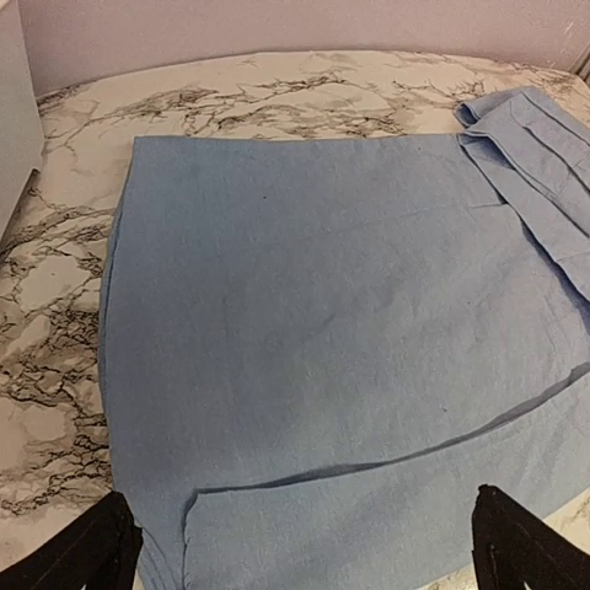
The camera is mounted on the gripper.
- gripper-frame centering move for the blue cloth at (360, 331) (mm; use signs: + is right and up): (40, -46)
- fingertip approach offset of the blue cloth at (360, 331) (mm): 184
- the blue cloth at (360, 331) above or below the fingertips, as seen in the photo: above
